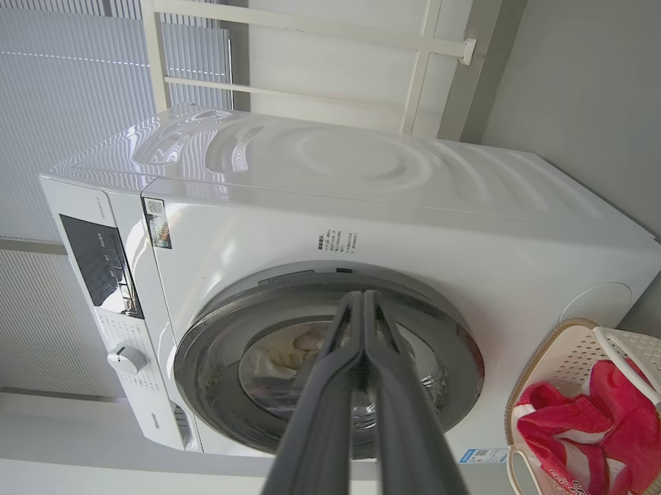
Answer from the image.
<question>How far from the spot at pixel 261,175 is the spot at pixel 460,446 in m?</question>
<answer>0.656 m</answer>
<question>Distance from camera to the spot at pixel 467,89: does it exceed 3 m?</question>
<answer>no</answer>
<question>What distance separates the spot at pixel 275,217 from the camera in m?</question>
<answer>0.419 m</answer>
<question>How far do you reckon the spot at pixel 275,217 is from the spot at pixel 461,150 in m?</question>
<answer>0.486 m</answer>
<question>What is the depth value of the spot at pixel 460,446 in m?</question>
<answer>0.678 m</answer>
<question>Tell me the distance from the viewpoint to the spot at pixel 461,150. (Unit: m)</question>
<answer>0.710 m</answer>
